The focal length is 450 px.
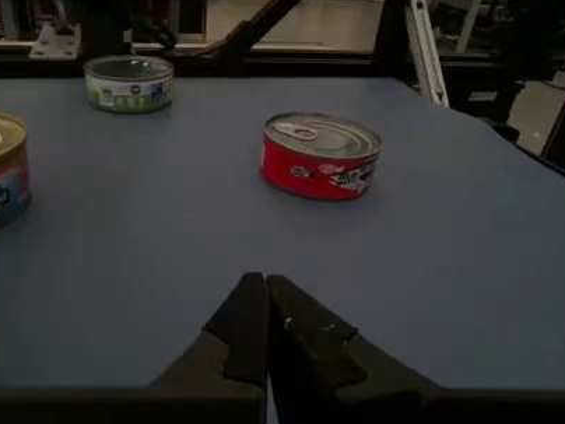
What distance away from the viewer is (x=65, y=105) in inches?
15.77

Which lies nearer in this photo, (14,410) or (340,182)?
(14,410)

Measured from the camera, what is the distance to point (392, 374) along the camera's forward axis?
0.208ft

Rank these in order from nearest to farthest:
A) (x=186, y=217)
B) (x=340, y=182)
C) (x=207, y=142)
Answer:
(x=186, y=217) → (x=340, y=182) → (x=207, y=142)

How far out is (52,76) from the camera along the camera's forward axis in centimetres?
47.0

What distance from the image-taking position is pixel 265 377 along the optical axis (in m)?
0.062

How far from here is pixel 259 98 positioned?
0.478 meters

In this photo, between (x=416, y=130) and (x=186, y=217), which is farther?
(x=416, y=130)

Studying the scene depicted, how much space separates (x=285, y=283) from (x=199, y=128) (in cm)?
31.1

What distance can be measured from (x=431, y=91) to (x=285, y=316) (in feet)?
1.690

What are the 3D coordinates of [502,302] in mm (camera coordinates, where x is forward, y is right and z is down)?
(243, 111, 46)

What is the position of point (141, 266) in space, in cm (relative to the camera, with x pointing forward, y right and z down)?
(22.5, -7.2, 2.8)

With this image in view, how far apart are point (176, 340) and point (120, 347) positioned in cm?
2.3

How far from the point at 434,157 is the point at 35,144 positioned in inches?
12.65

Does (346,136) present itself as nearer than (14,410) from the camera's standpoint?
No

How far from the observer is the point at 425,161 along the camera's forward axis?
0.389 metres

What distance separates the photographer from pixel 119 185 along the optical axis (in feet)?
0.955

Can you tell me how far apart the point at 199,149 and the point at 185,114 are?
8.0 centimetres

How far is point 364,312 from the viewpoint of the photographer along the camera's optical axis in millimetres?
221

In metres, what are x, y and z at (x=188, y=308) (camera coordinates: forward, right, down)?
(0.205, -0.044, 0.044)

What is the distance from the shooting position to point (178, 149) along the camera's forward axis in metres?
0.349

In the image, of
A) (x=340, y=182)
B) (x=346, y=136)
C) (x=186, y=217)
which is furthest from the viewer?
(x=346, y=136)

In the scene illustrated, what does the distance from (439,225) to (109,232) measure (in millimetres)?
204
